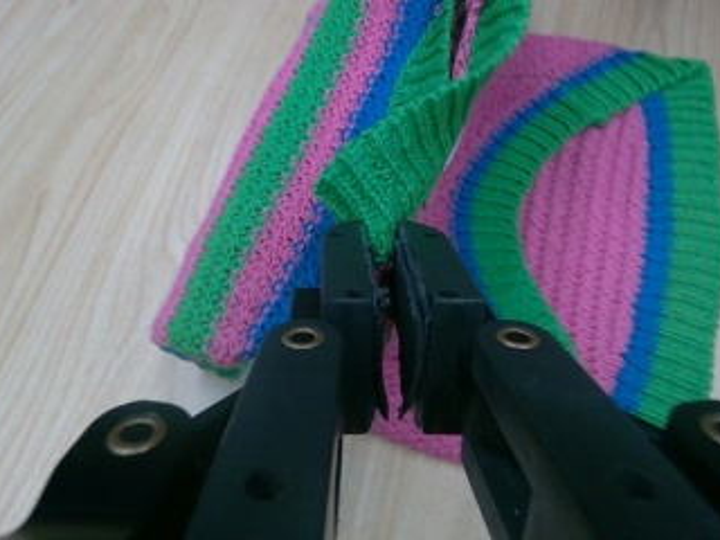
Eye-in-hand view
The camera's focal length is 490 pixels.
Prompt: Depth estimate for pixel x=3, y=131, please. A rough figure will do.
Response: 23 centimeters

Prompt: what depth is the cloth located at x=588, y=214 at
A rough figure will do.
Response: 17 centimeters

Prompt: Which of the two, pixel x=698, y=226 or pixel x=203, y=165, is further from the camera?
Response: pixel x=203, y=165

